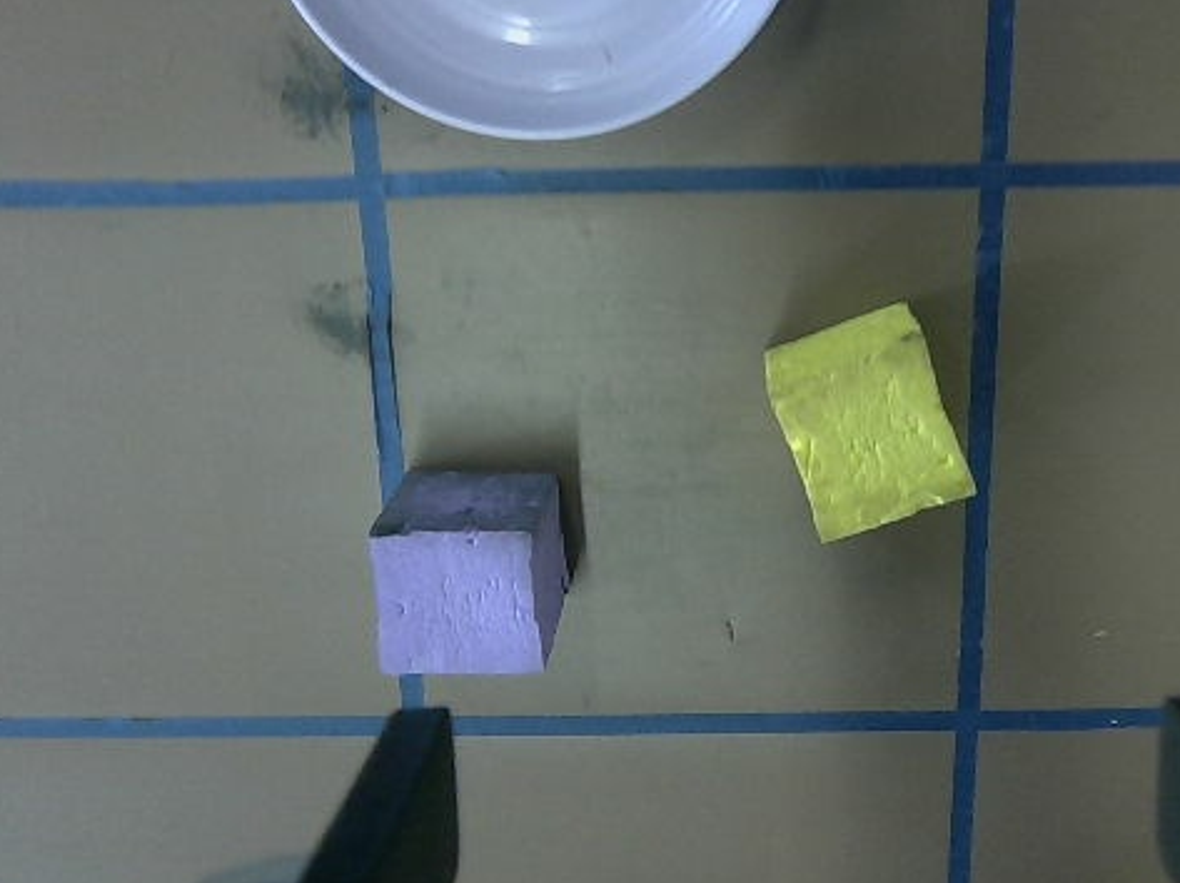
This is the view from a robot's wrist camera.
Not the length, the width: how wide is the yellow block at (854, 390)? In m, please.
0.054 m
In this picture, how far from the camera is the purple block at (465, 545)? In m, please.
0.418 m
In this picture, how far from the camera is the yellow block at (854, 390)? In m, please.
0.405 m
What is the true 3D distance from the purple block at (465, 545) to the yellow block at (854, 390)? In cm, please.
15.1 cm
